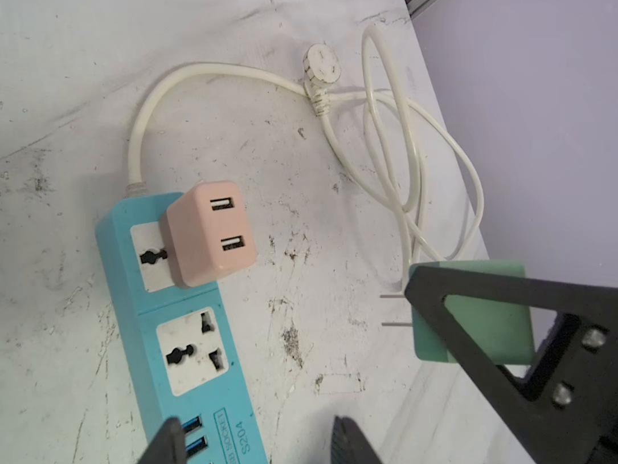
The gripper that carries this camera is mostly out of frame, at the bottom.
* **the green plug L/R of the fingertips:** right
* **sideways and up-down TCP shift to the pink adapter (m; count right and down as positive):** (-0.023, -0.005)
* **the blue socket strip left-right offset from the fingertips (m; count right as positive):** -0.035
* **the green plug forward distance from tips along the gripper's axis (m):** 0.062
* **the blue socket strip approach depth from the jaw tips (m):** 0.088
* **forward reach from the jaw tips to the pink adapter (m):** 0.091
